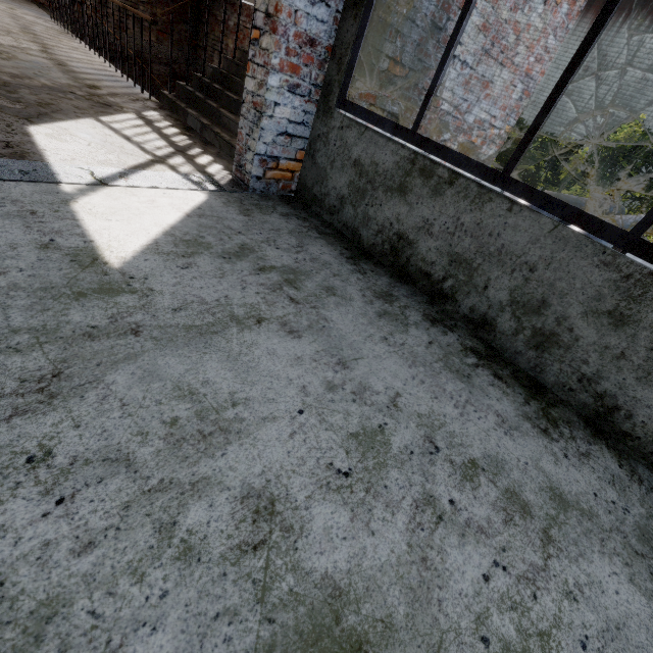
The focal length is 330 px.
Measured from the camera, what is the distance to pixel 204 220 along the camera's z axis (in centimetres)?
222

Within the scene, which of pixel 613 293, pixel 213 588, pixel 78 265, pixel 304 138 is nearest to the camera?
pixel 213 588

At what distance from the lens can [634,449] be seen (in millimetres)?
1773

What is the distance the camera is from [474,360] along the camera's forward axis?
1.97 meters

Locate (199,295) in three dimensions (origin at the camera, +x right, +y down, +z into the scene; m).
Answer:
(-0.63, -0.15, 1.61)

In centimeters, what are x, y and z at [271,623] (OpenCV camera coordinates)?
(-13, 71, 78)

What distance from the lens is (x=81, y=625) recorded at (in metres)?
0.69

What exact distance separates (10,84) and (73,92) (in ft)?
1.79

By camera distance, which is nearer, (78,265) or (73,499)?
(73,499)

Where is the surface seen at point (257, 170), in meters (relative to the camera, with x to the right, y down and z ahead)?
(-0.59, -1.33, 2.79)

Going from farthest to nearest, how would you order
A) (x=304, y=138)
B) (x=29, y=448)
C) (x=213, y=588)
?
(x=304, y=138)
(x=29, y=448)
(x=213, y=588)

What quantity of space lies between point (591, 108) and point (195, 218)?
86671 mm

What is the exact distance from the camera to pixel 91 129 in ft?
9.18

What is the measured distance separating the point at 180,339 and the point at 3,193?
4.57 feet

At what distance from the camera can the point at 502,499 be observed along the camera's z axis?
1.27 metres

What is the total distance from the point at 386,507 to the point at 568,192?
77.5 feet

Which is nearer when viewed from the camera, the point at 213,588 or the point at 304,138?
the point at 213,588

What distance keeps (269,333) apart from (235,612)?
1025 millimetres

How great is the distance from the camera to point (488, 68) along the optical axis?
389 centimetres

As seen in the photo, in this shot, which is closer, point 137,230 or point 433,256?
point 137,230

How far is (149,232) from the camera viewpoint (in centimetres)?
190

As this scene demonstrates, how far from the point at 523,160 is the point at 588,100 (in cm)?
6288

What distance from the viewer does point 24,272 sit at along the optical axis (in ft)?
4.48
